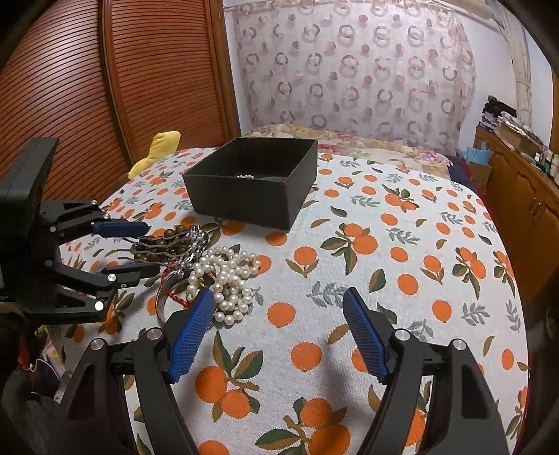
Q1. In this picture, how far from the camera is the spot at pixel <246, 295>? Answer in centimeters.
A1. 16.4 cm

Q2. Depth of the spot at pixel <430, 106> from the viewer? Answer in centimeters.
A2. 129.8 cm

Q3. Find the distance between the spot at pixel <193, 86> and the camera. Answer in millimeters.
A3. 916 mm

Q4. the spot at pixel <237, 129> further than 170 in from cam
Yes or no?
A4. no

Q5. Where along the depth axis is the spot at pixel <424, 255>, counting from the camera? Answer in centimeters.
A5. 17.9 cm

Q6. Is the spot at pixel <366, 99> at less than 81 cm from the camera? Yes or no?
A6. no

